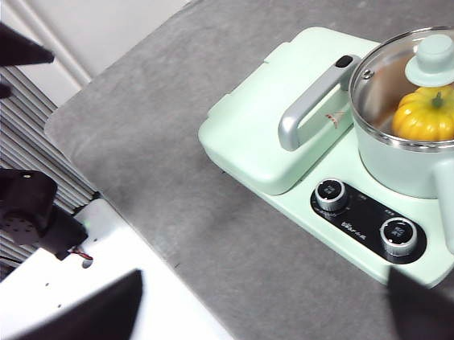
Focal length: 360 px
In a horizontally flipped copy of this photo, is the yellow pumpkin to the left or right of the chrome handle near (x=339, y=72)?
left
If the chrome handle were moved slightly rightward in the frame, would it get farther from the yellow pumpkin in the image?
no
